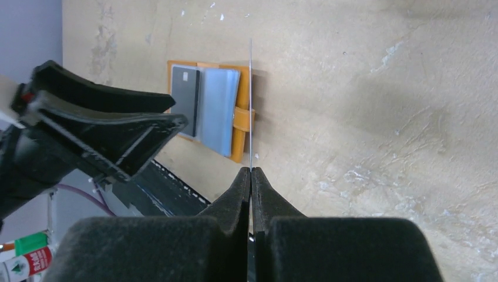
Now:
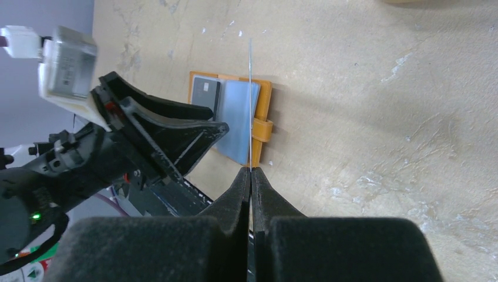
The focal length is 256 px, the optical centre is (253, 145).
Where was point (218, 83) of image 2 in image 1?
[197, 72]
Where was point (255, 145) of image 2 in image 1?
[237, 136]
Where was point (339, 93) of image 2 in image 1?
[326, 84]
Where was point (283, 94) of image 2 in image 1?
[268, 84]
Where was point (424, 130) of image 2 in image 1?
[414, 123]
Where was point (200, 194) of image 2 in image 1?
[185, 187]
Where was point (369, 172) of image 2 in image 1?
[357, 166]
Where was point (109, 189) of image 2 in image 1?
[91, 181]
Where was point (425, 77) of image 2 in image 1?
[416, 68]
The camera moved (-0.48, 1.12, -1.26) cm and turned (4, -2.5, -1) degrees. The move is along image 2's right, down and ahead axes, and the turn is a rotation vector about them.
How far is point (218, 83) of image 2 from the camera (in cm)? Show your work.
Match in image 1: (197, 72)
Lens distortion: small
With the camera's turn undone = (197, 72) rotated by (-4, 2.5, 1) degrees = (211, 91)
Parallax in y = 91 − 83 = 8 px, too small to triangulate
Depth by eye ≈ 31.9 cm
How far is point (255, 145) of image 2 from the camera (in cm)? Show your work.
Match in image 1: (237, 136)
Lens distortion: small
With the camera's turn undone = (237, 136) rotated by (-4, 2.5, 1) degrees = (248, 154)
Parallax in y = 154 − 145 = 9 px, too small to triangulate
Depth by eye ≈ 29.0 cm
